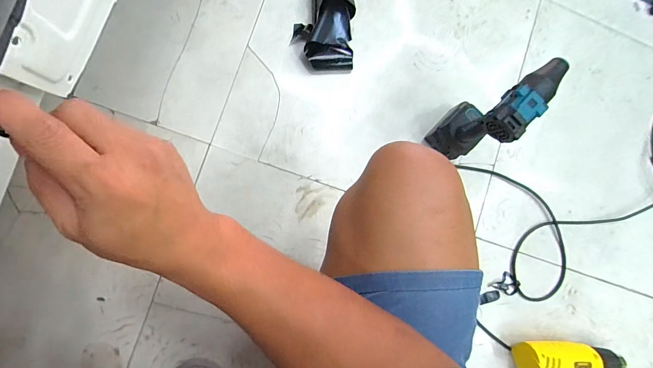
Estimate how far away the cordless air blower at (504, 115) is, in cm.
63.4
